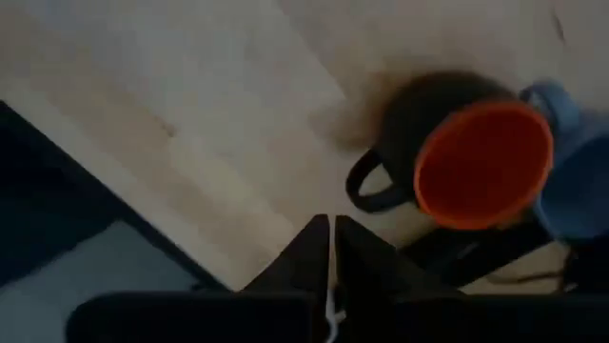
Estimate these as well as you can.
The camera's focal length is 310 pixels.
What is the depth value of the point at column 115, row 90, in millimeters? Just the number.
Answer:
280
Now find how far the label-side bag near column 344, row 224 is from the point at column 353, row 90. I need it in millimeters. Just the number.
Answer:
Label-side bag not found
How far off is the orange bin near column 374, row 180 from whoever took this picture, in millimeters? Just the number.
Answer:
Can't see any orange bin
